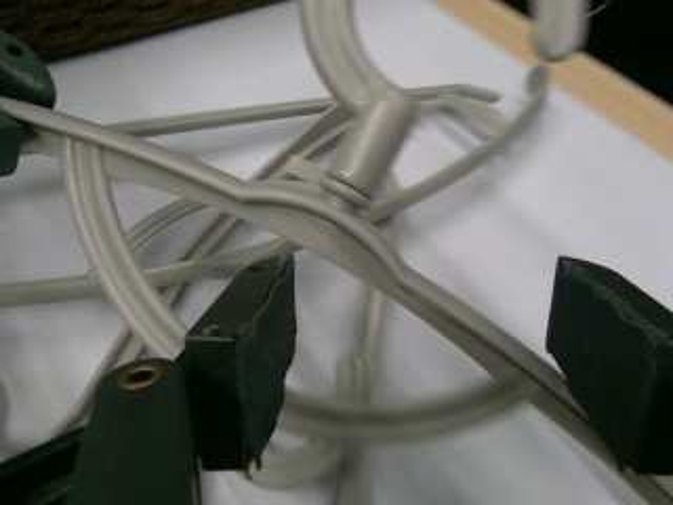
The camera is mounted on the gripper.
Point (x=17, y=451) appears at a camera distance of 0.168 metres.
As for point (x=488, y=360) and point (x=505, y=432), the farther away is point (x=505, y=432).
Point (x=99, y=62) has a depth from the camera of 0.298 metres.
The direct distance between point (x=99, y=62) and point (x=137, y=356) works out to 0.204 metres.
